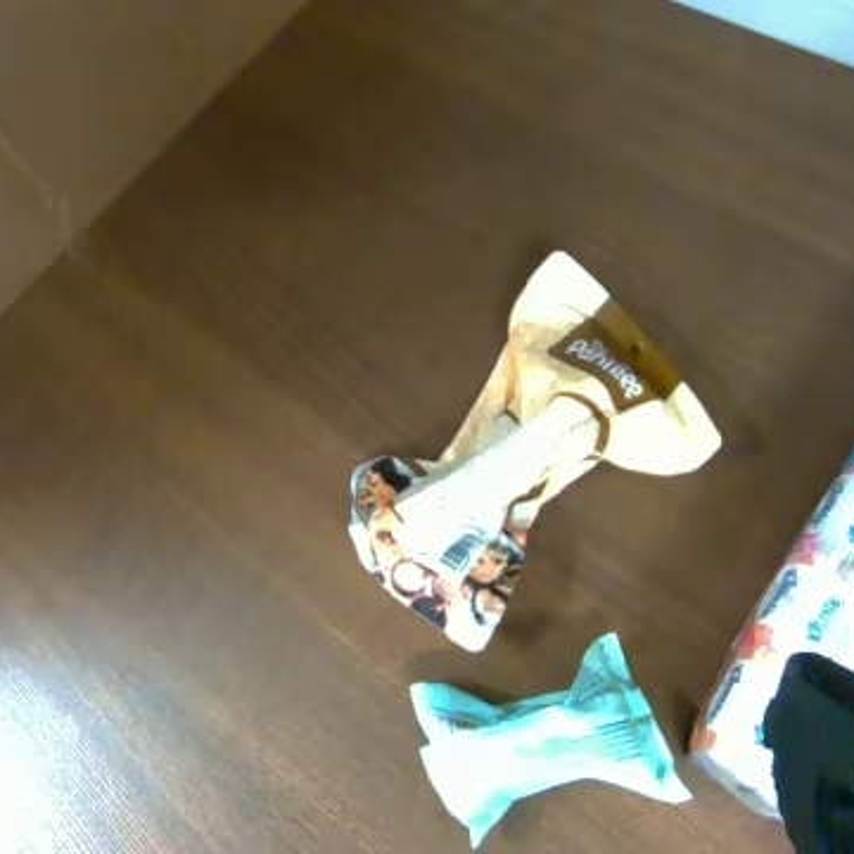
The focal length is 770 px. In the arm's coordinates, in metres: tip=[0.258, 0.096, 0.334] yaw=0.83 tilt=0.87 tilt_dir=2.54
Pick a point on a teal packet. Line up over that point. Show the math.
Teal packet: pixel (506, 750)
Going straight down, the gripper lands at: (489, 746)
Offset right in the image ≈ 0.008 m
Offset up in the image ≈ -0.002 m
Image right, in the arm's axes = (cos(yaw), sin(yaw)) = (cos(0.83), sin(0.83)) = (0.675, 0.738)
Image up, in the arm's axes = (-sin(yaw), cos(yaw)) = (-0.738, 0.675)
Move = offset right × image right + offset up × image up = 0.008 × (0.675, 0.738) + (-0.002) × (-0.738, 0.675) = (0.007, 0.005) m
New position = tip + move = (0.258, 0.096) + (0.007, 0.005) = (0.265, 0.101) m
Distance to move = √(0.007² + 0.005²) = 0.009 m
Lined up to begin with (within 0.02 m)? 0.009 < 0.02, so yes
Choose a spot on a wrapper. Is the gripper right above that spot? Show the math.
Wrapper: pixel (587, 399)
Going straight down, the gripper lands at: (489, 746)
Offset right in the image ≈ 0.060 m
Offset up in the image ≈ 0.180 m
Image right, in the arm's axes = (cos(yaw), sin(yaw)) = (cos(0.83), sin(0.83)) = (0.675, 0.738)
Image up, in the arm's axes = (-sin(yaw), cos(yaw)) = (-0.738, 0.675)
Move = offset right × image right + offset up × image up = 0.060 × (0.675, 0.738) + 0.180 × (-0.738, 0.675) = (-0.092, 0.166) m
New position = tip + move = (0.258, 0.096) + (-0.092, 0.166) = (0.166, 0.262) m
Distance to move = √((-0.092)² + 0.166²) = 0.190 m
Lined up (within 0.02 m)? 0.190 ≥ 0.02, so no
